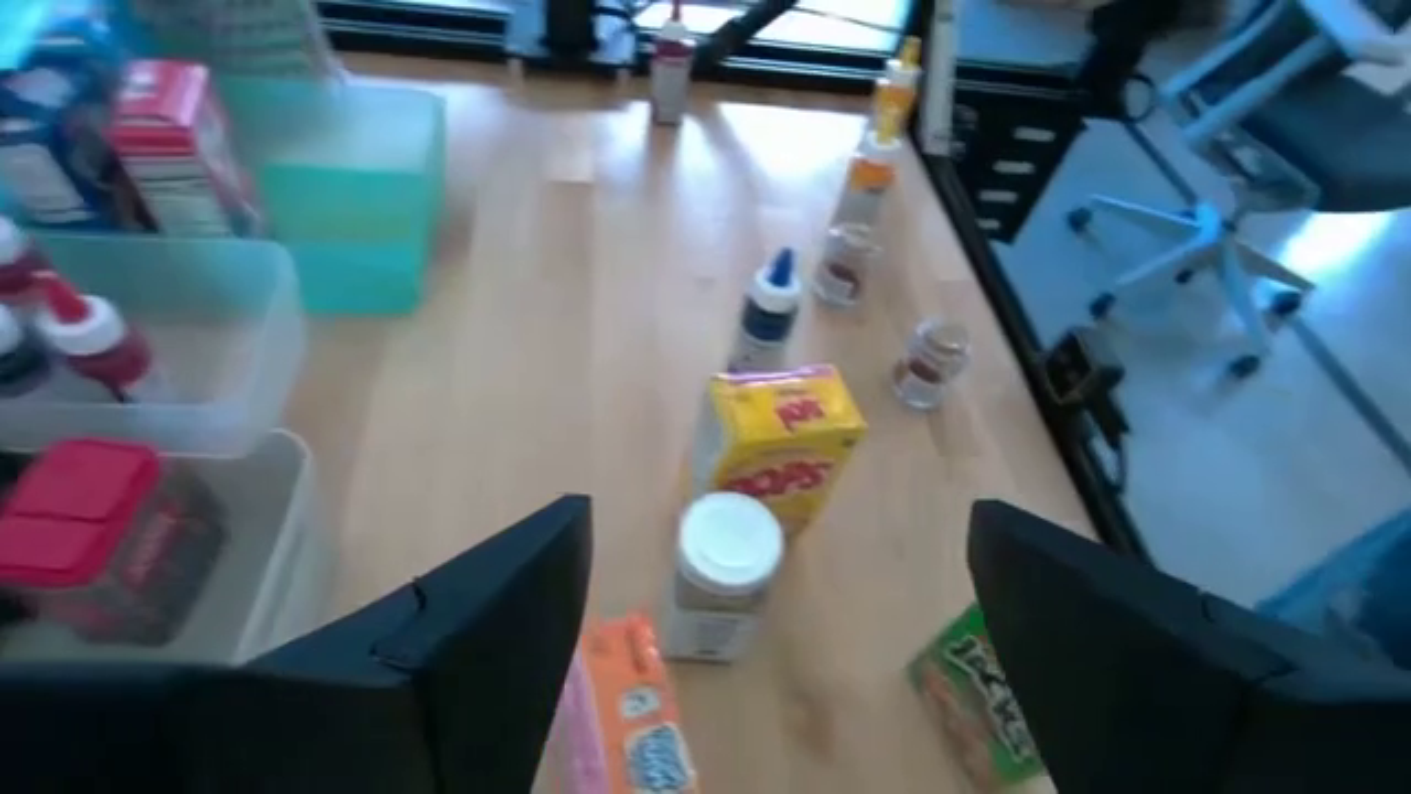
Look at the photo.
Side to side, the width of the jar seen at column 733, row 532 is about 0.038 metres.
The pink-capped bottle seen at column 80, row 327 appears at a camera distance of 0.336 metres.
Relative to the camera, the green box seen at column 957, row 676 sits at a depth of 0.347 metres.
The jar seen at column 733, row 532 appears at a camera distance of 0.310 metres.
